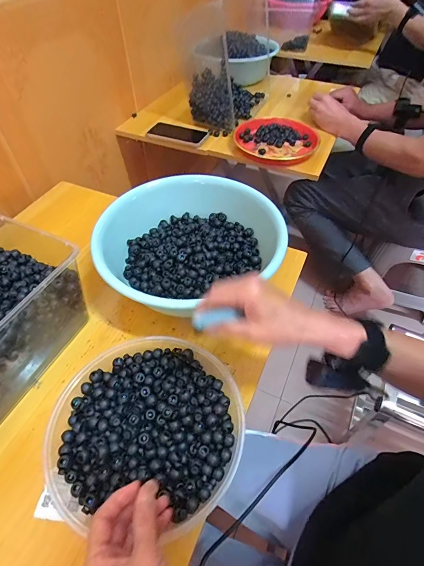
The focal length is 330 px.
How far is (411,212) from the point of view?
80.7 centimetres

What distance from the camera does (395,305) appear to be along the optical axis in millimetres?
1091

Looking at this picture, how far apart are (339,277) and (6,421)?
93.8 cm

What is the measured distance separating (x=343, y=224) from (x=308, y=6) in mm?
963

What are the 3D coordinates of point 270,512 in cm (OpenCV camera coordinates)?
(8.0, 31.5, 44.7)

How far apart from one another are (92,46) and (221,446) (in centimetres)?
91.6

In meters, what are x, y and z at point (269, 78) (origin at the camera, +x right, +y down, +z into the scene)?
(0.193, -0.688, 1.098)

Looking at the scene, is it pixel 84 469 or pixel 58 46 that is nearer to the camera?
pixel 84 469

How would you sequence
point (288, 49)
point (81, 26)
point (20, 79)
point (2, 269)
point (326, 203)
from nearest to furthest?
point (2, 269), point (20, 79), point (81, 26), point (326, 203), point (288, 49)

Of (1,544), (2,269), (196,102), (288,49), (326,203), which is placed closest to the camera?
(1,544)

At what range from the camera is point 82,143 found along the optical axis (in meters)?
0.865

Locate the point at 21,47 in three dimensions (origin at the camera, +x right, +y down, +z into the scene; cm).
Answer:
(-37.2, -45.8, 63.6)

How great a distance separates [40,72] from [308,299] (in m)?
0.997

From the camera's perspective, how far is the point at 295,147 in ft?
2.837

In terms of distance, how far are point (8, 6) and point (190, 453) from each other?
2.609ft

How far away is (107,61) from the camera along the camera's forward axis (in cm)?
83.1

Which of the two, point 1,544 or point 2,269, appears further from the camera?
point 2,269

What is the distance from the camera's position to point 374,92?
1.431m

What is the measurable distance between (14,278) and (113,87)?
0.653 meters

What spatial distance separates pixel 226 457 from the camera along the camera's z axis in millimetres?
373

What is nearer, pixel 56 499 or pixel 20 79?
pixel 56 499

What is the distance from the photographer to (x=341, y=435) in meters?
0.852

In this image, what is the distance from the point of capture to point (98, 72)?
0.823 meters
